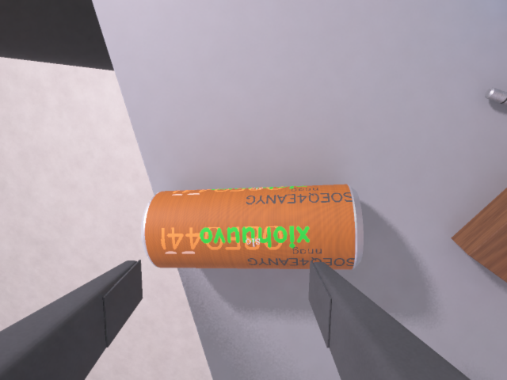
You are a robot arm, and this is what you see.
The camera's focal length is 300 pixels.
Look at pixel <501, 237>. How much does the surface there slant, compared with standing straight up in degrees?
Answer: 90°
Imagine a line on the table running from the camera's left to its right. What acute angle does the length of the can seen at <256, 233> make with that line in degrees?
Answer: 5°
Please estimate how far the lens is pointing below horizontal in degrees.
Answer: 70°
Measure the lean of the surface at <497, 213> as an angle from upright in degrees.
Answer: 0°
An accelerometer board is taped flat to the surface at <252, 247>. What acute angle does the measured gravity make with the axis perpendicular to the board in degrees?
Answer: 1°
